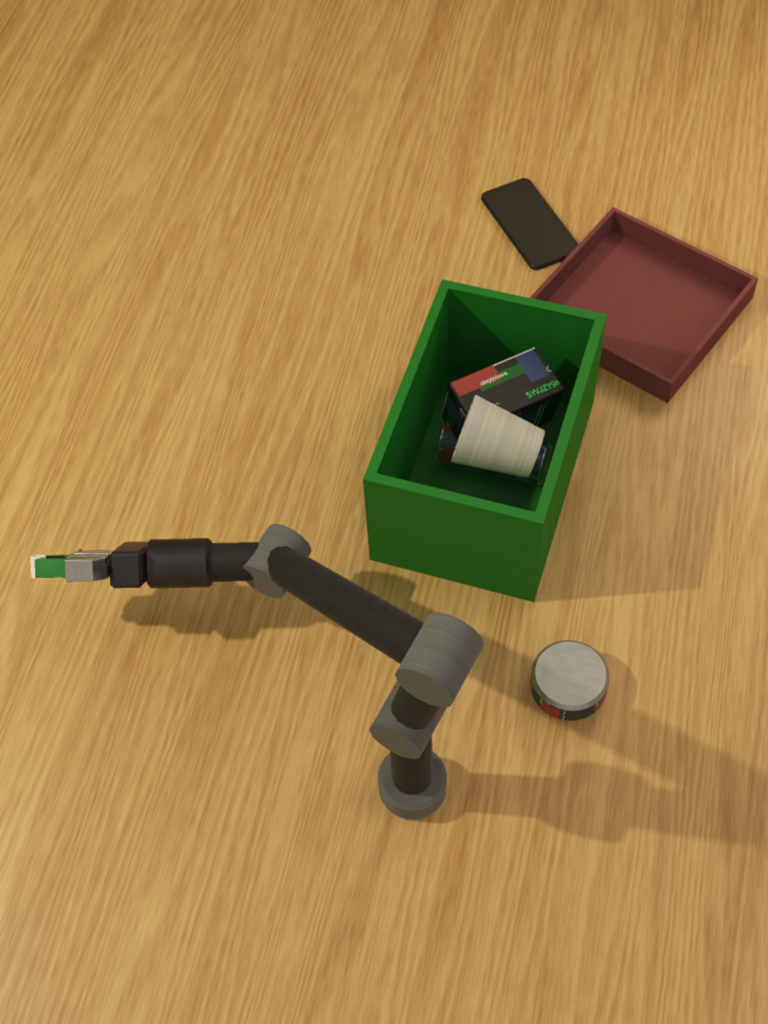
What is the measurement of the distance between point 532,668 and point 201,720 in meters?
0.37

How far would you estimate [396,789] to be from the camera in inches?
56.25

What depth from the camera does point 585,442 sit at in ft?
5.59

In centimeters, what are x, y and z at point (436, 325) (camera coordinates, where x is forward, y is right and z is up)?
(160.7, 6.2, 21.9)

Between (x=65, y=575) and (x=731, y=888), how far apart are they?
2.515 feet

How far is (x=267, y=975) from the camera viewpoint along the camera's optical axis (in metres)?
1.36

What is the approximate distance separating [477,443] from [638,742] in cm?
36.8

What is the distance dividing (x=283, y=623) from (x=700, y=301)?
0.71 m

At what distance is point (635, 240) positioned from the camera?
187.6 cm

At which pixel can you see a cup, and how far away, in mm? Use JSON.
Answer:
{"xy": [497, 440], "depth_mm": 1500}

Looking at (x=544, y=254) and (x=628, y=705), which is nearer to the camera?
(x=628, y=705)

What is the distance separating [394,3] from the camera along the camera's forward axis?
2.18 meters

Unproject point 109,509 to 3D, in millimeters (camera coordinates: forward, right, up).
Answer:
(1673, -335, 3)

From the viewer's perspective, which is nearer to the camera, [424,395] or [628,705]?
[628,705]

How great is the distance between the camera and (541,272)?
185.8 cm

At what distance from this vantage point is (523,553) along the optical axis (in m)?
1.50

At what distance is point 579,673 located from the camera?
1493 mm

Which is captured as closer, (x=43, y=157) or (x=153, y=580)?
(x=153, y=580)

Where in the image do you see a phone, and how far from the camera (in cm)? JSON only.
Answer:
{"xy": [529, 223], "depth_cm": 189.7}
